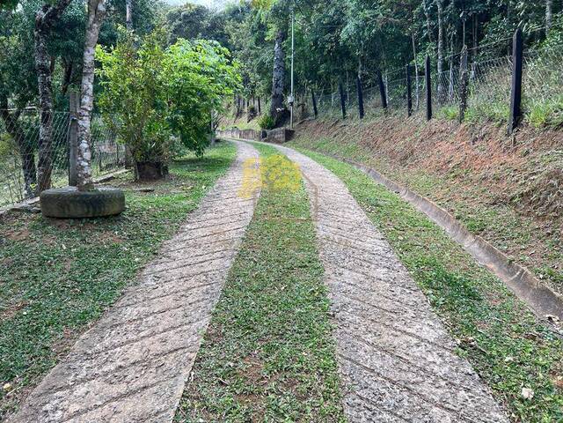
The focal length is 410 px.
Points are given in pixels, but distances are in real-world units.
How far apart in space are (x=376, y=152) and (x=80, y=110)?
8.52 meters

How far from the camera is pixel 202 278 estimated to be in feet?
11.4

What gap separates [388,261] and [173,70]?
22.9ft

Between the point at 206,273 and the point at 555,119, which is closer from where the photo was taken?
the point at 206,273

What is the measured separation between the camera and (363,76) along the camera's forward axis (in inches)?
722

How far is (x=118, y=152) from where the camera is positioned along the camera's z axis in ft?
29.7

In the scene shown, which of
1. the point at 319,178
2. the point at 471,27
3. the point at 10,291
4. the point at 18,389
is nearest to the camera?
the point at 18,389

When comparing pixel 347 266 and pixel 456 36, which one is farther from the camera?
pixel 456 36

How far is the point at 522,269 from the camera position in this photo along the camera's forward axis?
3600 mm

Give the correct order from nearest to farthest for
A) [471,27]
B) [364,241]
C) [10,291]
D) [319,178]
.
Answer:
[10,291] < [364,241] < [319,178] < [471,27]

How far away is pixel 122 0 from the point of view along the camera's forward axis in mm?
14766

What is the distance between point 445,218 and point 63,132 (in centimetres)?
587

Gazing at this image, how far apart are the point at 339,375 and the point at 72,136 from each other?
5.08 metres

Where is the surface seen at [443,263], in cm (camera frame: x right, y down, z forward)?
(157, 51, 392)

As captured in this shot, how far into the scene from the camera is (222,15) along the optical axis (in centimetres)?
3834

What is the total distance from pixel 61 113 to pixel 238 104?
133 feet

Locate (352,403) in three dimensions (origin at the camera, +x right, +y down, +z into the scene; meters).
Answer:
(0.36, 0.97, 2.06)

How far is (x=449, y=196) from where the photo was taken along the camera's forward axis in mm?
5934

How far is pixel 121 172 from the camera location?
28.0 feet

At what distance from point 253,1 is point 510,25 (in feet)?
24.2

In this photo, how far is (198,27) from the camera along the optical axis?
37.8m

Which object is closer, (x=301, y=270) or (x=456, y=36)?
(x=301, y=270)

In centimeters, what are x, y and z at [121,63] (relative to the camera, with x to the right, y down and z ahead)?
(-275, -254, 699)
